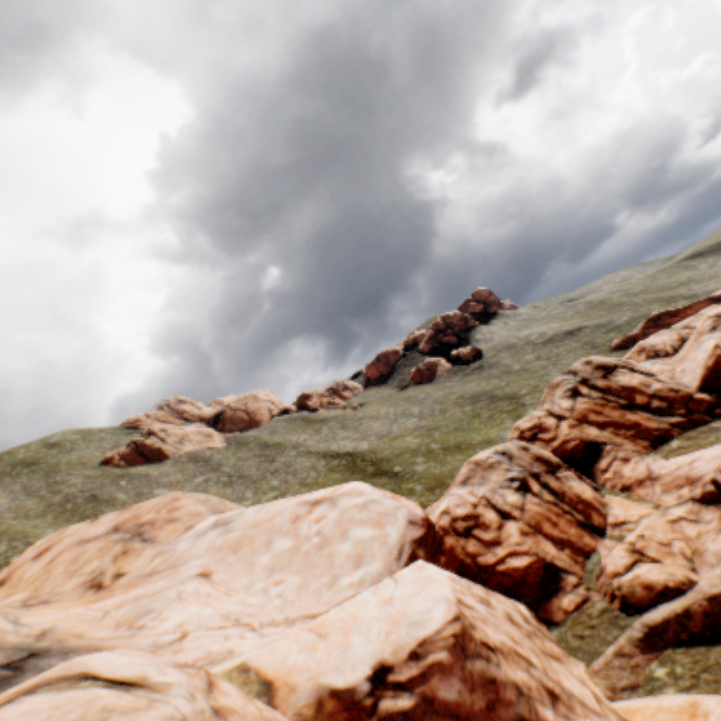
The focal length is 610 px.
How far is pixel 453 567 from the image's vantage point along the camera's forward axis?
122 feet

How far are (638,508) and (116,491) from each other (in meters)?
62.4

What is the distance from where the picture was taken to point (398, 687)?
430 inches

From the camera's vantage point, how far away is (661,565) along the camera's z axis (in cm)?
3369

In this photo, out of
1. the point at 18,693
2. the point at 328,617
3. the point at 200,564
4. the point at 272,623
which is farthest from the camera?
the point at 200,564

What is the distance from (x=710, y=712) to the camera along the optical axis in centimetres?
1794

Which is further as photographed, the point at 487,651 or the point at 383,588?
the point at 383,588

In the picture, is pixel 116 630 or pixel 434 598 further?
pixel 116 630

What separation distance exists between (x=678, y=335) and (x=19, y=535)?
71961 mm

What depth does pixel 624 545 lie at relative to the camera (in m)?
36.2

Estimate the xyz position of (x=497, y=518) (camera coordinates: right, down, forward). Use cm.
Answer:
(855, 966, 3934)

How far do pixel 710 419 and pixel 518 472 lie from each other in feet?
61.3

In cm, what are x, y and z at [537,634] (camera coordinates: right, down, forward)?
(399, 608, 1449)

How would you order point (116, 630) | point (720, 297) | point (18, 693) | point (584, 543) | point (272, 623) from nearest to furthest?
1. point (18, 693)
2. point (272, 623)
3. point (116, 630)
4. point (584, 543)
5. point (720, 297)

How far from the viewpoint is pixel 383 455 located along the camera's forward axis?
6988 cm

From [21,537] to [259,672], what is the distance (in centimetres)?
6095

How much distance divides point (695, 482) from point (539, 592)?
12.6 metres

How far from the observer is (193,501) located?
25.3 metres

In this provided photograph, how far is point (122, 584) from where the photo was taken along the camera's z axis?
2014 centimetres

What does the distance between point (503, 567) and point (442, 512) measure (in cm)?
461

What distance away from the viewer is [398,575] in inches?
542

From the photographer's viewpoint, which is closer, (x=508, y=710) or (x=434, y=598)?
(x=508, y=710)

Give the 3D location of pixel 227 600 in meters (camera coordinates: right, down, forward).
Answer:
(-3.66, 6.49, 17.59)
